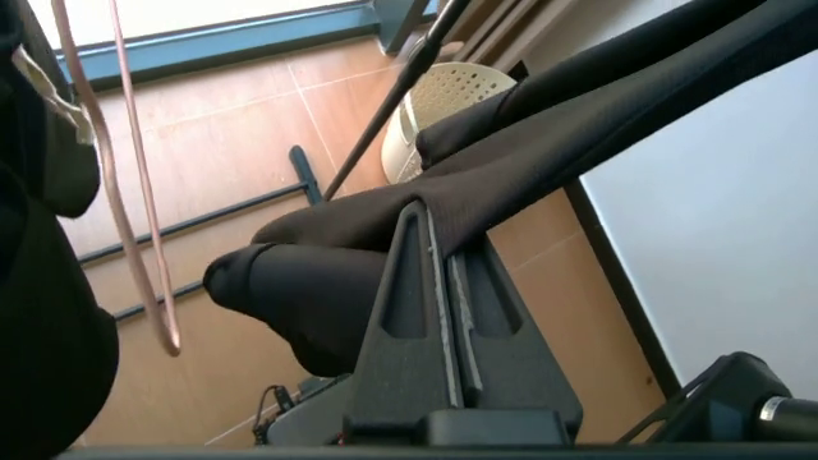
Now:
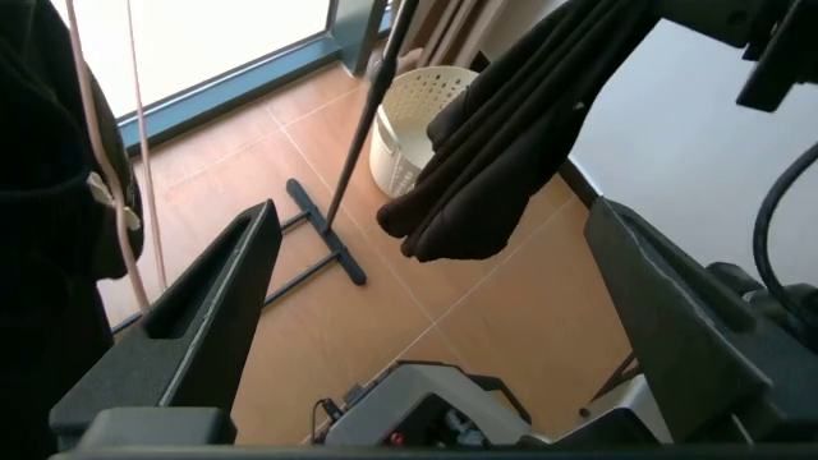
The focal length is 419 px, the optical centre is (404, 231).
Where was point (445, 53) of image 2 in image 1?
[487, 52]
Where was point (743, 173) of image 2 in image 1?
[763, 250]
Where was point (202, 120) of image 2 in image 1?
[217, 62]
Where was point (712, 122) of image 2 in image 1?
[745, 190]
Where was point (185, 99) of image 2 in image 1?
[202, 35]
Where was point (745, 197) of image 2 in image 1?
[758, 275]
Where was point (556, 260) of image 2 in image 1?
[548, 291]
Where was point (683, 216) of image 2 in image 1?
[688, 278]
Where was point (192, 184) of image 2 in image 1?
[191, 127]
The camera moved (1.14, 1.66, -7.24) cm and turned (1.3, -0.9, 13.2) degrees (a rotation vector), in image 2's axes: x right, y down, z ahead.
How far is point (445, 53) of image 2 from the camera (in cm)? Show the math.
Match in image 1: (487, 52)
Lens distortion: small
Without the rotation = (487, 52) rotated by (-1.3, 0.9, -13.2) degrees = (451, 48)
Parallax in x = 451 - 445 = 6 px, too small to triangulate
Depth ≈ 151.9 cm
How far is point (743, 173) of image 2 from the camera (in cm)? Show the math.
Match in image 1: (763, 250)
Lens distortion: small
Without the rotation = (763, 250) rotated by (-1.3, 0.9, -13.2) degrees = (770, 175)
Parallax in x = 770 - 743 = 27 px
Pixels from centre = 770 - 404 = 366 px
Depth = (focal length × move right - pixels from centre × move ahead) / parallax = (419 × 1.14 - 366 × (-7.24)) / 27 = (477.66 - (-2649.84)) / 27 = 3127.5 / 27 = 115.8 cm
